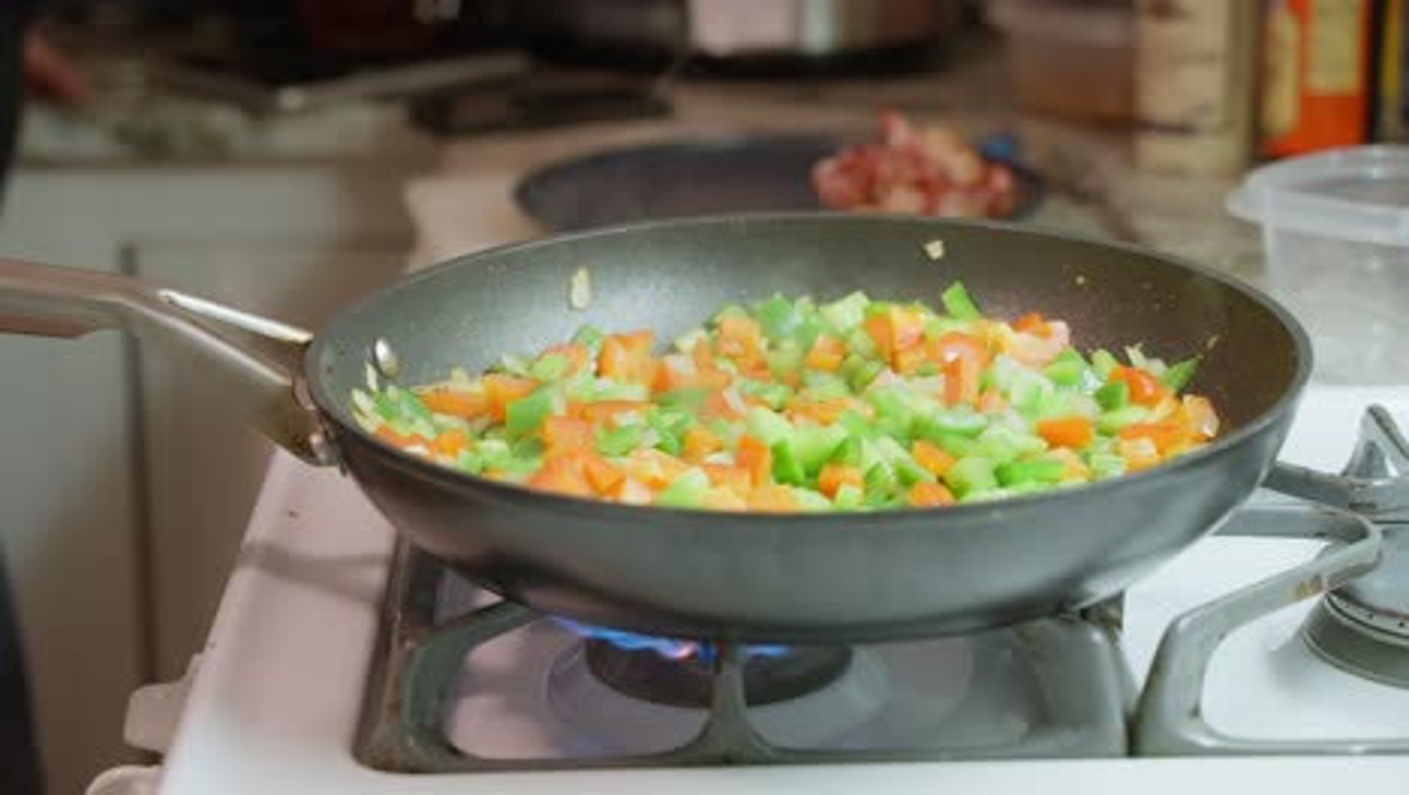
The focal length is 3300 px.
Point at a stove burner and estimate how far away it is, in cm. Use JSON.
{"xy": [702, 673], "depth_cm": 97.6}
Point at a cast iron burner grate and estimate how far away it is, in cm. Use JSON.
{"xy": [727, 694], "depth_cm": 90.1}
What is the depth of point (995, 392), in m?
1.019
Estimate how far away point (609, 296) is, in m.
1.112
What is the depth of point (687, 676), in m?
0.975
